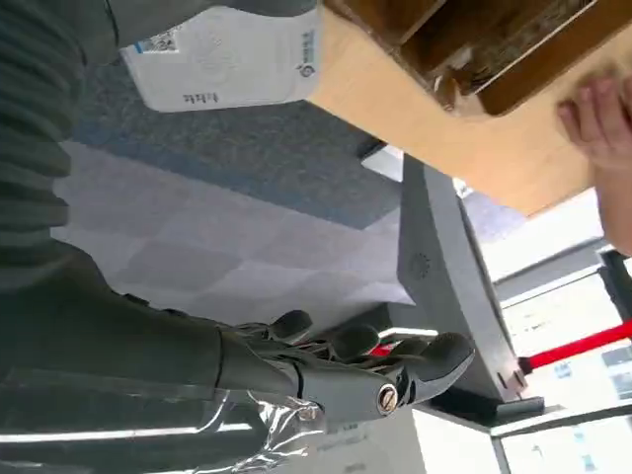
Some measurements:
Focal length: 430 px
Operator: Looking at this photo, what's the depth of point (250, 23), in feet? Just the number.
Robot: 0.9
Operator: How far is it from point (590, 301) over to point (620, 117), in feet? Just the number.
Robot: 12.0
Operator: How much farther than point (428, 220) is point (590, 301) from the camera, in feet? Just the number.
Robot: 6.4
Operator: For point (104, 240) and point (620, 117), how much farther from the camera is the first, in feet? Just the number.
Robot: 5.2
Operator: Which sits closer to the camera, point (425, 191) or point (144, 198), in this frame?
Robot: point (425, 191)
Operator: what is distance between point (428, 220) and point (250, 23)
Answer in feet. Just the number.
Robot: 4.0
Operator: What distance is there between point (144, 198) and point (425, 191), in feet? Just the number.
Robot: 3.6
